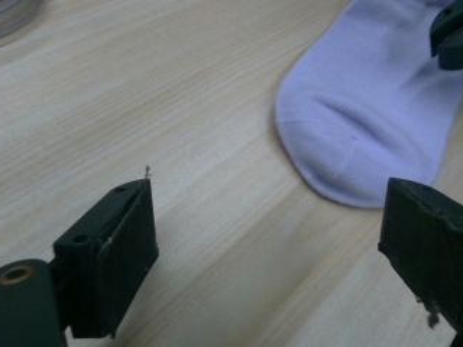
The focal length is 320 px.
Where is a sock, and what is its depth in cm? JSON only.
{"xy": [369, 99], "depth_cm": 15.5}
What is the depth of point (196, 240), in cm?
11.4
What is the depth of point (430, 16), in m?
0.196
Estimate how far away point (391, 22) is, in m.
0.184
